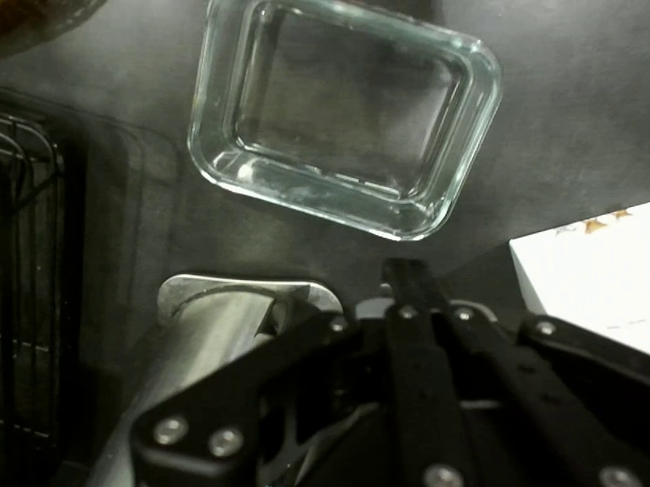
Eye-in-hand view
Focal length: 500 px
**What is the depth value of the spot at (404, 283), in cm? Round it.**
15 cm.

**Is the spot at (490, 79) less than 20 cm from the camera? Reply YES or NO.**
NO.

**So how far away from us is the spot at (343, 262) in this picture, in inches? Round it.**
16 in.

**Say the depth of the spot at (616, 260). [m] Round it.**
0.31 m.

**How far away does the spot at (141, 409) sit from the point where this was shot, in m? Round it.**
0.32 m.

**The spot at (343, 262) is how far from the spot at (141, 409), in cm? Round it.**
19 cm.

